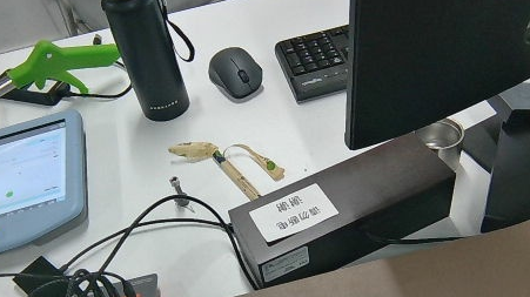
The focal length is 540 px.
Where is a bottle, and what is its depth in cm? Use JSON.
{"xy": [131, 0], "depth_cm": 66.0}
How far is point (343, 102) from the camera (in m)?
0.762
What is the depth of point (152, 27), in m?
0.689
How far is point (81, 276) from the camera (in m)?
0.527
